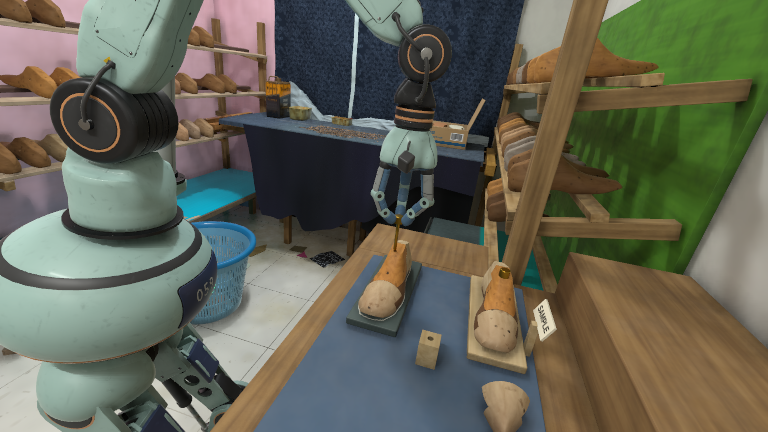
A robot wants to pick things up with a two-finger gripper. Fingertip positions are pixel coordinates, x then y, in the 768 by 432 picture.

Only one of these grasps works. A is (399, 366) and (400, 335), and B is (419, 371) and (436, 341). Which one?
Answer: B

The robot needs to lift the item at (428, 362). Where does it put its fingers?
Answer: [[410, 350], [444, 360]]

